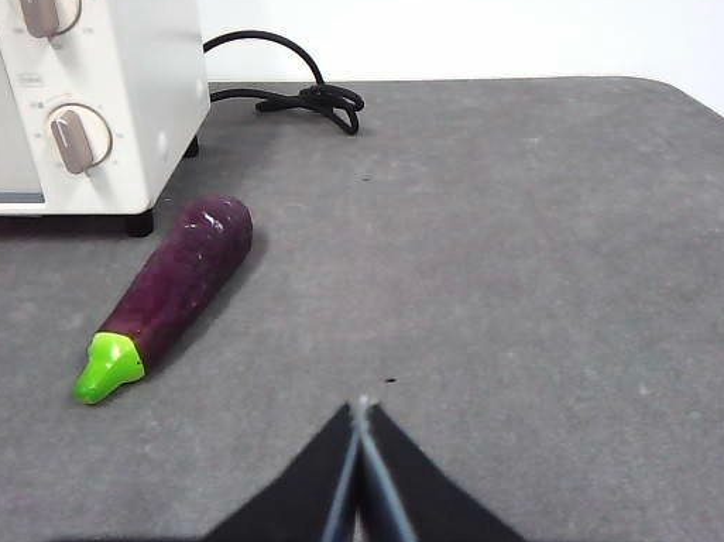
### Range to the point at <586, 339>? Report lengths in centimetres.
34.4

### I'd like the distance from the camera to the eggplant at <171, 292>. Report lengths in centimetres.
32.8

### Estimate the distance between the camera and the point at <486, 353>. Report lengths in centimetres.
33.3

### In terms of distance to the camera, which is greater: the point at <126, 312> or the point at <457, 229>?
point at <457, 229>

### How far back from the point at <305, 401> is the point at <411, 105> along the optical axis? Report lengths in centimetres.
39.0

### What's the distance to the point at <122, 13> from the camera position? Report lengths in centimetres.
36.2

